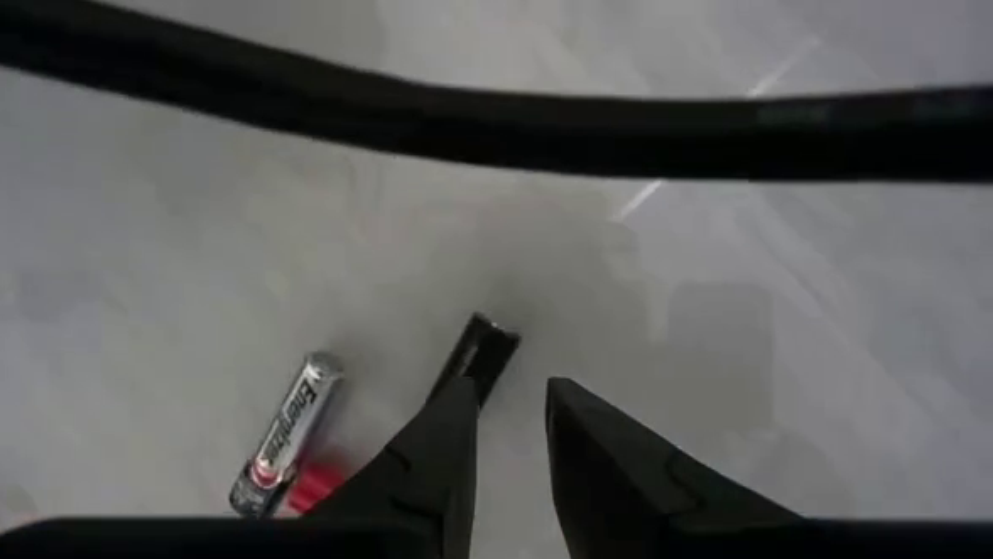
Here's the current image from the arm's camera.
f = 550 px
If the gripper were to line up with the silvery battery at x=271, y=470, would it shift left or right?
left
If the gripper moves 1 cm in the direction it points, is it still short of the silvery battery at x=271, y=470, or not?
Yes
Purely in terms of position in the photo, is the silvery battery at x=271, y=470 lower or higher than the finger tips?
Lower
